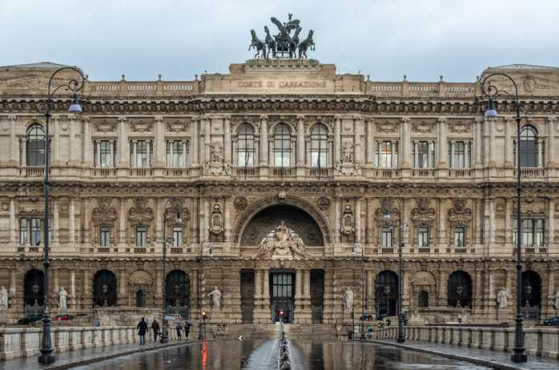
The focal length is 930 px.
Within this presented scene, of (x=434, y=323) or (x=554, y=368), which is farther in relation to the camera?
(x=434, y=323)

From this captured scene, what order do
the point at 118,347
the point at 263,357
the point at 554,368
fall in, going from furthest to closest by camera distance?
the point at 118,347 > the point at 263,357 > the point at 554,368

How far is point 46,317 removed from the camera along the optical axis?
4072 cm

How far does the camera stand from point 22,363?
122 ft

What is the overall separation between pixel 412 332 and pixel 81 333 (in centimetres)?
2743

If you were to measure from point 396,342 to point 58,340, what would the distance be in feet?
81.3

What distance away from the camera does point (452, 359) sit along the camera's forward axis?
41.4 m

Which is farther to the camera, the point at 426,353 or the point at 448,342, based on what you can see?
the point at 448,342

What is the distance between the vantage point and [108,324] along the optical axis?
77812 mm

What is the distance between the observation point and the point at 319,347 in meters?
56.8

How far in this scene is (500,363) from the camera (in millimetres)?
35469

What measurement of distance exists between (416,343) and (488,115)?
17.9m

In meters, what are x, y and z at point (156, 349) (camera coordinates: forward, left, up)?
(54.56, 7.22, -9.67)

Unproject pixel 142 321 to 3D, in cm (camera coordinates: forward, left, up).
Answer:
(5881, 865, -865)

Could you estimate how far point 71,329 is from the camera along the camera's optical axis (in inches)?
1891

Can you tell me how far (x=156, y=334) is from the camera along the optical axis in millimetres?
66500

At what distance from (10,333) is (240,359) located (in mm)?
9932

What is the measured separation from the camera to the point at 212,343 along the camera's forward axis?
64.6 meters

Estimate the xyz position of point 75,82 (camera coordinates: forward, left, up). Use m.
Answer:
(48.78, 10.71, 5.36)

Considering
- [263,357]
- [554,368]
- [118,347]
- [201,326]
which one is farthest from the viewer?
[201,326]

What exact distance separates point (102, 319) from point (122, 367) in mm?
42928

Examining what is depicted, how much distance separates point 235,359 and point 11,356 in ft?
31.5
